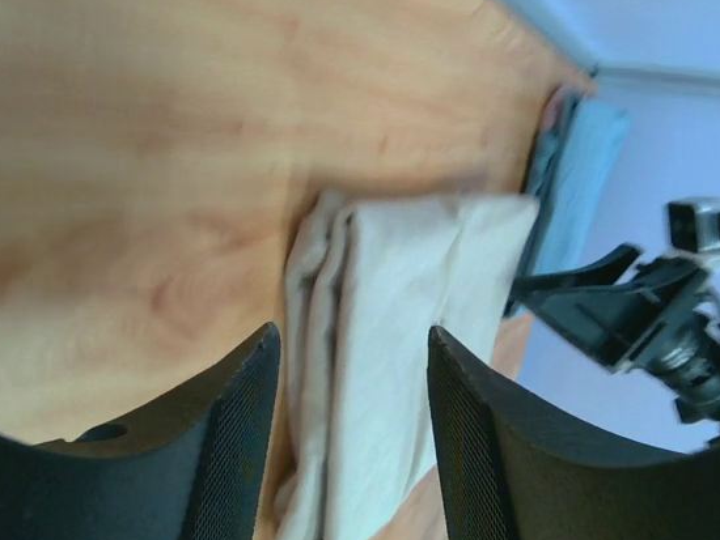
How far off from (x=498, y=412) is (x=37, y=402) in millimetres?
130

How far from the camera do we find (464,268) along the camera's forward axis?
1.127 ft

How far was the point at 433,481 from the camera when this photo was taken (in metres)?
0.57

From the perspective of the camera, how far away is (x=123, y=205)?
0.489 ft

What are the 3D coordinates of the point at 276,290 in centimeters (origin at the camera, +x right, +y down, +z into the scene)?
(-3.7, 0.9, 22.4)

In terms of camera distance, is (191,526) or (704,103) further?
(704,103)

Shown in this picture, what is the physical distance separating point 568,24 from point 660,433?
24.32 inches

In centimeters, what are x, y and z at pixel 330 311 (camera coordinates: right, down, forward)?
(-1.3, 1.9, 23.0)

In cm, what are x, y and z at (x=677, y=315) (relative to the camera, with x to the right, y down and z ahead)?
(22.5, 3.3, 36.1)

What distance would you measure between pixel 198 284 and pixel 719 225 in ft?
1.29

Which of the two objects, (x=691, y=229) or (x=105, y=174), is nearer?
(x=105, y=174)

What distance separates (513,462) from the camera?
6.9cm

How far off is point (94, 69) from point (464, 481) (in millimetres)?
133

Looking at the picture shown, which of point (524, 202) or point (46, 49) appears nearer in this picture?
point (46, 49)

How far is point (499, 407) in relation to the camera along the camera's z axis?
0.292ft

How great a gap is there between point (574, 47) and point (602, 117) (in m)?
0.09

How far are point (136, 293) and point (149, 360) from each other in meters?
0.03

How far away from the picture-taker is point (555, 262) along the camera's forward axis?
1.914 ft

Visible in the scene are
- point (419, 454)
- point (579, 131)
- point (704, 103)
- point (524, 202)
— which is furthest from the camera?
point (704, 103)

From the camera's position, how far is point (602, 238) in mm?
765

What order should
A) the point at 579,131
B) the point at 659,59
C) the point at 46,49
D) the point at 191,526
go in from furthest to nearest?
the point at 659,59 > the point at 579,131 > the point at 46,49 > the point at 191,526

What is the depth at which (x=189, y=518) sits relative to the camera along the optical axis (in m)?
0.07

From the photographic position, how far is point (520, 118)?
441mm
